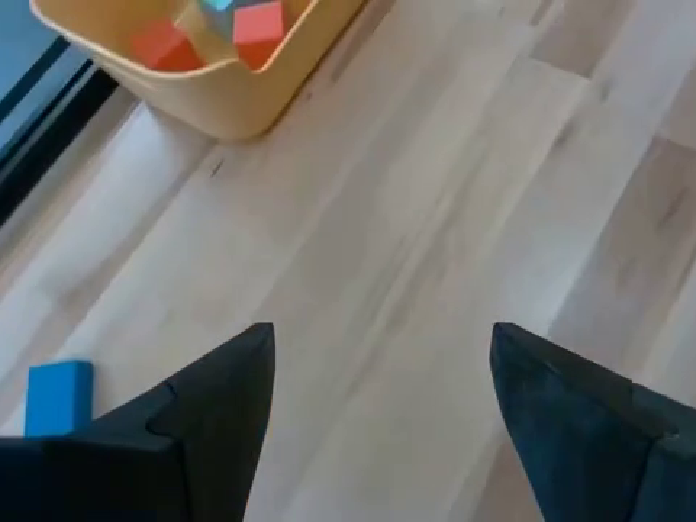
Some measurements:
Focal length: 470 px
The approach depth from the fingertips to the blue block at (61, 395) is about 11.1 centimeters.
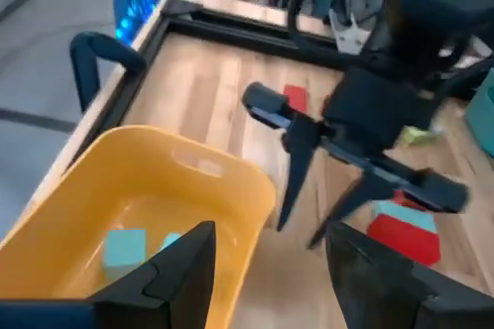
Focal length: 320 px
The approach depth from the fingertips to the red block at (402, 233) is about 17.6 centimeters.
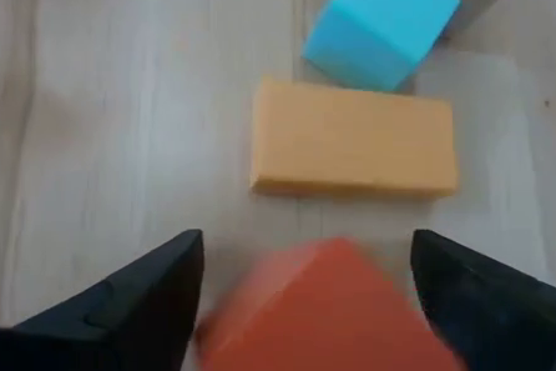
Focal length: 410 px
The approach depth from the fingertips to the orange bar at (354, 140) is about 1.4 centimeters.
